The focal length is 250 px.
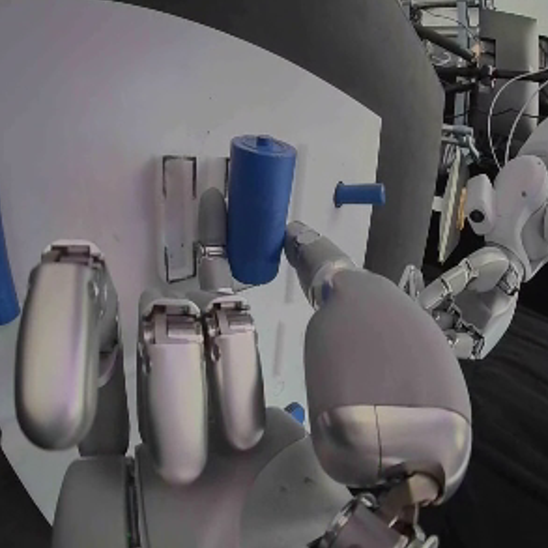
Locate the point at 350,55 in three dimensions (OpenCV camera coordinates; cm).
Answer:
(8.2, -18.1, 21.7)

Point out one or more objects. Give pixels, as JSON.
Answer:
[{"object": "thick blue cylinder", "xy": [259, 202]}]

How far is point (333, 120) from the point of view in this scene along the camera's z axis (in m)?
0.21

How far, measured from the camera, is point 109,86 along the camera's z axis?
9.1 cm

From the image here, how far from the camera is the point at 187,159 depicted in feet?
0.39

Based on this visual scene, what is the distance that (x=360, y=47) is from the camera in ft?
0.74

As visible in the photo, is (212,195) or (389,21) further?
(389,21)

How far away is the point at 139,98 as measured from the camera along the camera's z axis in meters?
0.10

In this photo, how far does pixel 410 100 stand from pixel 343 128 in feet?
0.79

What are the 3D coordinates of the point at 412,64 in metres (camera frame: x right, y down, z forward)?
(0.241, -0.284, 0.336)

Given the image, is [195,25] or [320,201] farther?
[320,201]

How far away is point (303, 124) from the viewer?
0.609 feet

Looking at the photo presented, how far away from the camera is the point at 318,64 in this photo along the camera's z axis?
0.622 feet

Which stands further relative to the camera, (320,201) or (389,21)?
(389,21)

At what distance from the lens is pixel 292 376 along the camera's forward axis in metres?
0.27

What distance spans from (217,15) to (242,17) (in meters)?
0.02

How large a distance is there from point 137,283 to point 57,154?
2.74 inches

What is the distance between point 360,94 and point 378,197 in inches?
4.40
